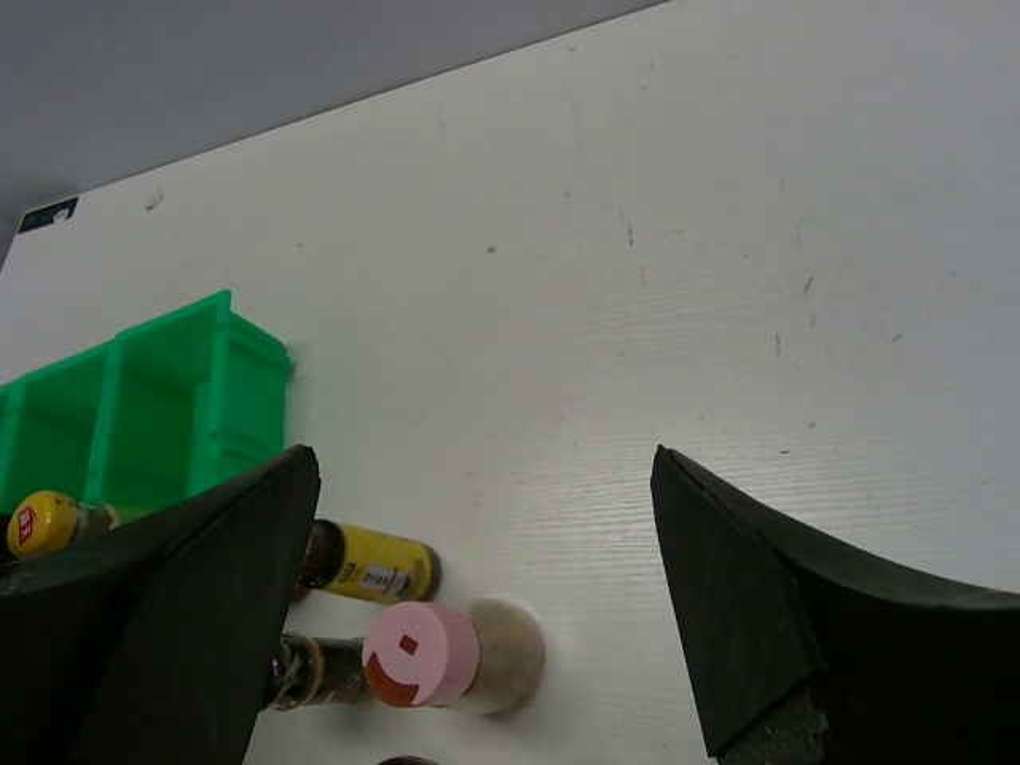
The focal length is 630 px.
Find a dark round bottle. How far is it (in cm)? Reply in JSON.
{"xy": [313, 670], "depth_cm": 33.6}
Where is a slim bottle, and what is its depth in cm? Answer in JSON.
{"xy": [353, 561], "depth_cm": 33.7}
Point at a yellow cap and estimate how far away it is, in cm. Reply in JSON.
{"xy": [43, 521], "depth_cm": 29.7}
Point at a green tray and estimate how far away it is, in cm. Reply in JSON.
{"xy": [164, 410], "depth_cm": 53.6}
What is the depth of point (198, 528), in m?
0.091
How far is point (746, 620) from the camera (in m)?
0.095
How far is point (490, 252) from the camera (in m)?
0.497
